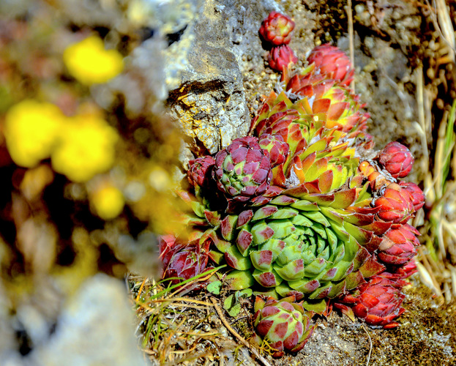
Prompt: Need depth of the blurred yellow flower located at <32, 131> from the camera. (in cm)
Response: approximately 10.7 cm

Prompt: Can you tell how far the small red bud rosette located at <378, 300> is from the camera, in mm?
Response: approximately 145 mm

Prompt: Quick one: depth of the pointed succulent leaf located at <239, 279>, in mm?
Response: approximately 142 mm

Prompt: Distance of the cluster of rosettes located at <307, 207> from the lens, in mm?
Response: approximately 139 mm

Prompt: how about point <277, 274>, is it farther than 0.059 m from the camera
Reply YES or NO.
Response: YES

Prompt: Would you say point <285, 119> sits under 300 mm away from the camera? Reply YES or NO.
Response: YES

